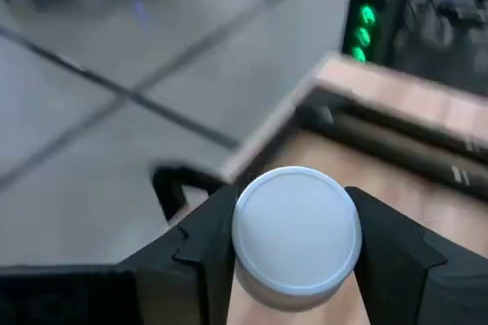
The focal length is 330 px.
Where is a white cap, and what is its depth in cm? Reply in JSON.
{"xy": [296, 264], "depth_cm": 8.3}
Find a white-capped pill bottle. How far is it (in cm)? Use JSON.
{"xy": [296, 227], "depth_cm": 8.7}
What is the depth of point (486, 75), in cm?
176.7
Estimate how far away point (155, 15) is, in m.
2.589
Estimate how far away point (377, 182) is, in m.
0.359
